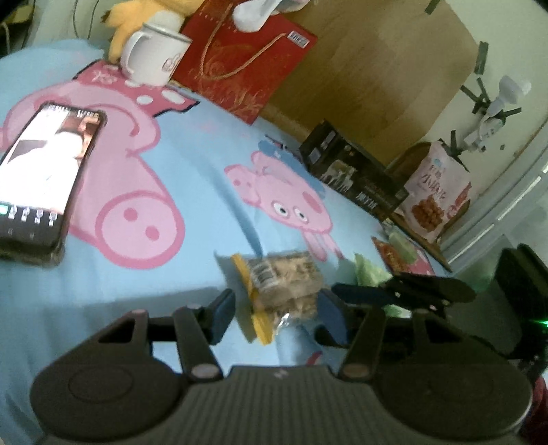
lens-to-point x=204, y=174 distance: 9.2 in
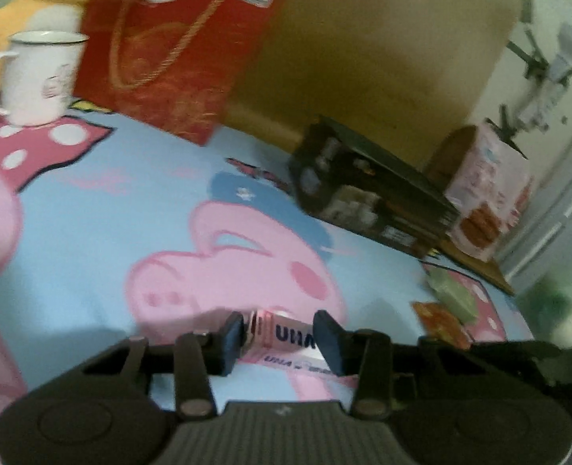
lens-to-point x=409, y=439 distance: 1.7 in
